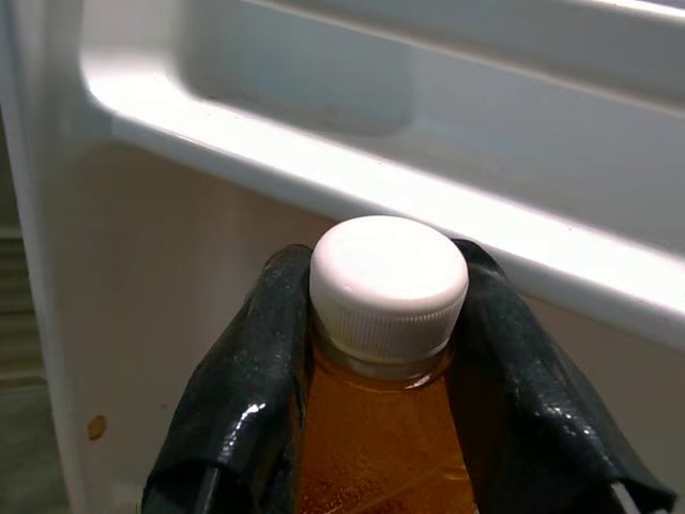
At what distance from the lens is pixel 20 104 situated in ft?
0.37

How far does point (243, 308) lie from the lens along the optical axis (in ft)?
0.22

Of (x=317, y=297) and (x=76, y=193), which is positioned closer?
(x=317, y=297)

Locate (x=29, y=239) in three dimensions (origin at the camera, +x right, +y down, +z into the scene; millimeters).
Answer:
(-99, -4, 134)

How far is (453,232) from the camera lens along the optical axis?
0.08 metres

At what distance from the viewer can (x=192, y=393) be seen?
5.8cm

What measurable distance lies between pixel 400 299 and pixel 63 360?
0.508 feet

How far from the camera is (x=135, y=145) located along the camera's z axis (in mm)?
120

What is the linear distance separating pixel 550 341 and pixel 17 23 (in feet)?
0.45

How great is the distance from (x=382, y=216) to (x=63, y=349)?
0.470 feet

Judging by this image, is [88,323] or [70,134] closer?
[70,134]

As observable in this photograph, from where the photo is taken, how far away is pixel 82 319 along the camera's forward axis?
0.16m

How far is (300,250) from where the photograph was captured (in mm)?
91

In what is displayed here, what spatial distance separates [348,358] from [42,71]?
0.11 meters

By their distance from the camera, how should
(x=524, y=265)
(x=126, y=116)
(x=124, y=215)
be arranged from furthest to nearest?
(x=124, y=215) > (x=126, y=116) > (x=524, y=265)

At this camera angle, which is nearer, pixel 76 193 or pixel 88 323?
pixel 76 193

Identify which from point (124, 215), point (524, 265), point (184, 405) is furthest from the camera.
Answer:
point (124, 215)

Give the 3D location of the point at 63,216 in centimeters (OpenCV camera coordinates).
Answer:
(-8.8, -1.1, 13.4)

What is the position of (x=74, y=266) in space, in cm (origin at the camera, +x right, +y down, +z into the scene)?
(-9.2, 0.4, 14.6)

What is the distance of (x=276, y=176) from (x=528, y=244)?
5.5 centimetres

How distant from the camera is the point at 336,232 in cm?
8.2

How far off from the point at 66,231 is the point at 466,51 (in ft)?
0.44

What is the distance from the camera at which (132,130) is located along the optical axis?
4.58 inches
